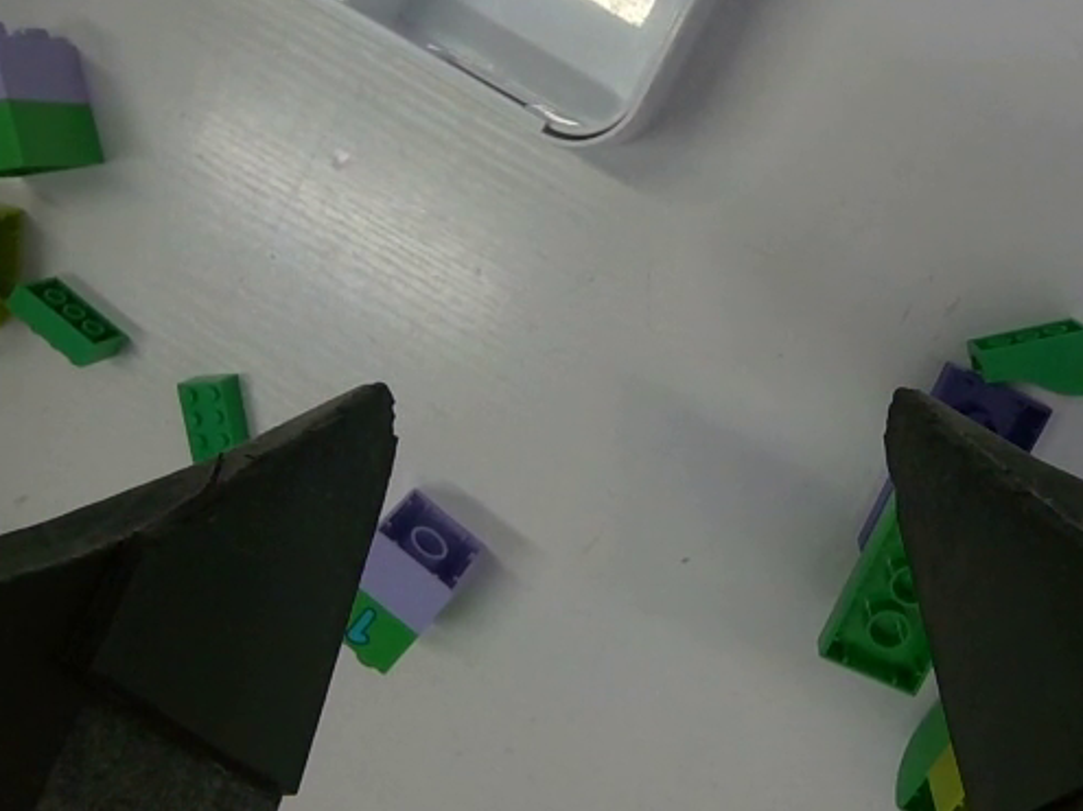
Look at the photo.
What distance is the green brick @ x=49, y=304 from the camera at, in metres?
About 0.277 m
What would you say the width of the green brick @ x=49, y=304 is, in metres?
About 0.017 m
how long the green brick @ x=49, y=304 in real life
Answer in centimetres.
About 3.5 cm
